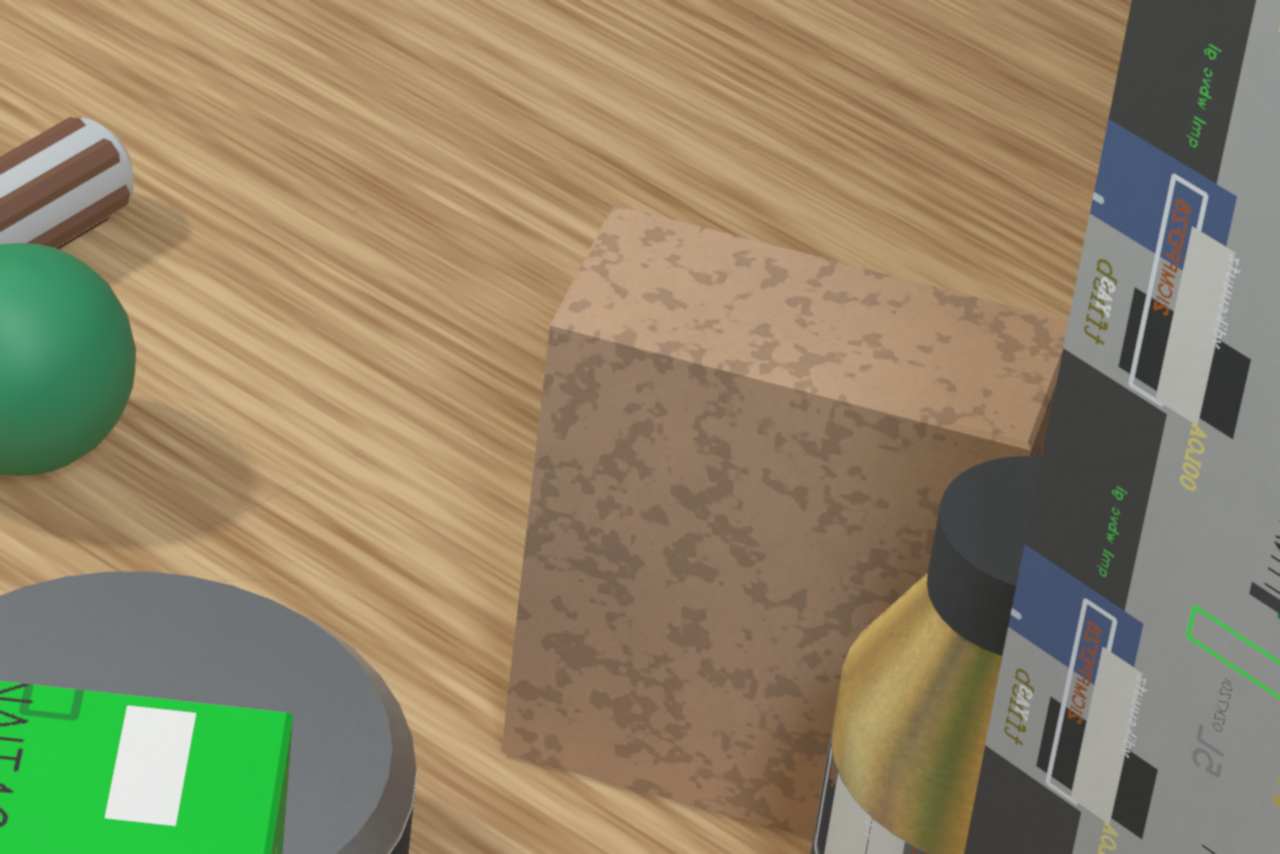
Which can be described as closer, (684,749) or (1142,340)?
(1142,340)

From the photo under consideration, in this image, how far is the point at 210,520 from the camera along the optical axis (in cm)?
84.3

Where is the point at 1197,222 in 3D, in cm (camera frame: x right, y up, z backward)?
(6.6, 2.4, -58.5)

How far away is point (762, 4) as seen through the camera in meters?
0.985

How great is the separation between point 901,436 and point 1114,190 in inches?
6.04

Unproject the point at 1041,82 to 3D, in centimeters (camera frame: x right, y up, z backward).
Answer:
(8.0, 6.8, -97.4)

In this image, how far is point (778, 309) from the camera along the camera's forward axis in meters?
0.756

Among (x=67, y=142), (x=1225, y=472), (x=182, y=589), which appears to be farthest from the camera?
(x=67, y=142)

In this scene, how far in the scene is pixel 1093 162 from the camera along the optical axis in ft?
3.130

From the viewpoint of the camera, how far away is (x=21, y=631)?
2.503 ft

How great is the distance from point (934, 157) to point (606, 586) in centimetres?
20.0

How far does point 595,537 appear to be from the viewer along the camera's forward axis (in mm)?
771

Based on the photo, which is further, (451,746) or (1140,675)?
(451,746)

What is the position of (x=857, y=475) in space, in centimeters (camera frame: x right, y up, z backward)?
(3.3, -0.7, -74.9)

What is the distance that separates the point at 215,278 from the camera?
896 mm

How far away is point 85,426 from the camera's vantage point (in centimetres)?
83.0

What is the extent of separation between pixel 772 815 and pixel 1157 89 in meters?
0.241

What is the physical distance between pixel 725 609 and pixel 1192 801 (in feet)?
0.515

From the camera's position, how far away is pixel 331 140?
0.934m

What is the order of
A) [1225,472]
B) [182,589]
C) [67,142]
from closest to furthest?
[1225,472]
[182,589]
[67,142]

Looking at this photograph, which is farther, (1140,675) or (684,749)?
(684,749)

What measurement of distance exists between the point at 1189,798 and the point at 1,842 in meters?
0.161

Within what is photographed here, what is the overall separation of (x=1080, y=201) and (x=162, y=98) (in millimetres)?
177
